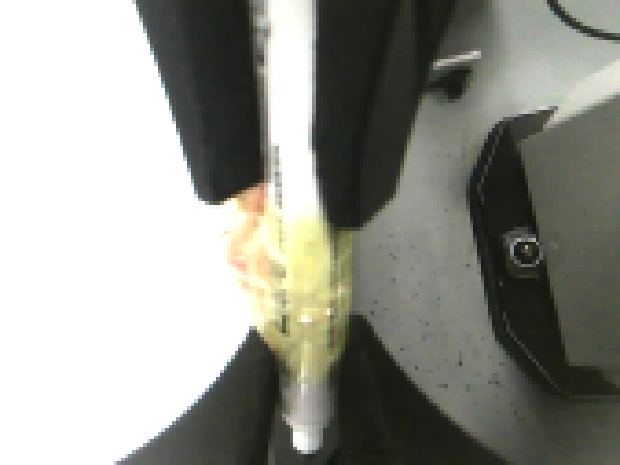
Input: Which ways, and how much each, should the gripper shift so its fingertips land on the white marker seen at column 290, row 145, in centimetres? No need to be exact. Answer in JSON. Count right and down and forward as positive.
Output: {"right_cm": 0, "down_cm": -6, "forward_cm": -2}
